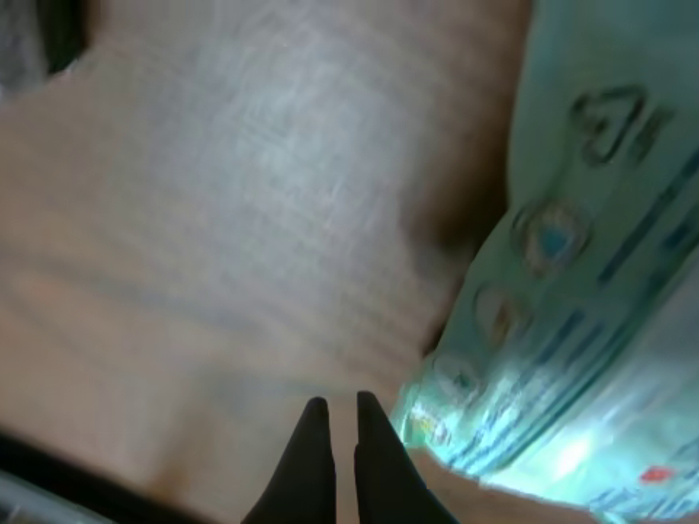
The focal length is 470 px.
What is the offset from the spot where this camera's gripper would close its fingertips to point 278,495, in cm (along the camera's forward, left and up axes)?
(-3.7, 0.4, 0.6)

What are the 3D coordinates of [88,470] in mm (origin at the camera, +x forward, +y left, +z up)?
(262, 149, -119)

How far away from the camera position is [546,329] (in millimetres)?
69

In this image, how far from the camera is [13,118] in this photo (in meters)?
0.107

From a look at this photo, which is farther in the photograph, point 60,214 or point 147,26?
point 60,214

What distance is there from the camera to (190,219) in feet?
0.382

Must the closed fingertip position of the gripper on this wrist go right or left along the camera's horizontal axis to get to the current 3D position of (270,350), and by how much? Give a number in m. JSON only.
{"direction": "left", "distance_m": 0.020}

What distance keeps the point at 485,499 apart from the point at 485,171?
136mm

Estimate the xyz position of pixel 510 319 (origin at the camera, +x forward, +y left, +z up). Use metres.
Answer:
(0.073, -0.024, -0.009)

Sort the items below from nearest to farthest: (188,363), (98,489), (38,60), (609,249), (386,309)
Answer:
(609,249)
(38,60)
(386,309)
(188,363)
(98,489)

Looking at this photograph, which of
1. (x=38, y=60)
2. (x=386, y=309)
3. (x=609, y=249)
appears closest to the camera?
(x=609, y=249)

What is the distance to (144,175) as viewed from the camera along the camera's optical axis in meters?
0.110

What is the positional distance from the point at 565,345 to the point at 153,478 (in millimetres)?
243

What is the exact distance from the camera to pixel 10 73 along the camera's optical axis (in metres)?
0.079

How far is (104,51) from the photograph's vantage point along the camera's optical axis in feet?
0.300

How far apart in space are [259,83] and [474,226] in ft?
0.170

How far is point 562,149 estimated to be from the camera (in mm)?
64

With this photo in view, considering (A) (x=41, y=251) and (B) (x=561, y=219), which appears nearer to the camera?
(B) (x=561, y=219)

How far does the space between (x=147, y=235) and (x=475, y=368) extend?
0.090m

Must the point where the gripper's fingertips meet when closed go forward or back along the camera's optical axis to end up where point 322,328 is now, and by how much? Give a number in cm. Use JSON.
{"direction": "forward", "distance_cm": 3.8}

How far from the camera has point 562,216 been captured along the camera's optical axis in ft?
0.211

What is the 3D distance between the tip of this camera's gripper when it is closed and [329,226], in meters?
0.045

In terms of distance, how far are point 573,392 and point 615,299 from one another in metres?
0.017

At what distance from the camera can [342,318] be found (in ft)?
0.420

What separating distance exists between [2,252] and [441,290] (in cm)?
13.6

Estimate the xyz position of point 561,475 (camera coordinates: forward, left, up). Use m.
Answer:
(0.084, -0.037, -0.037)

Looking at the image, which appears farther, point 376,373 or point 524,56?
point 376,373
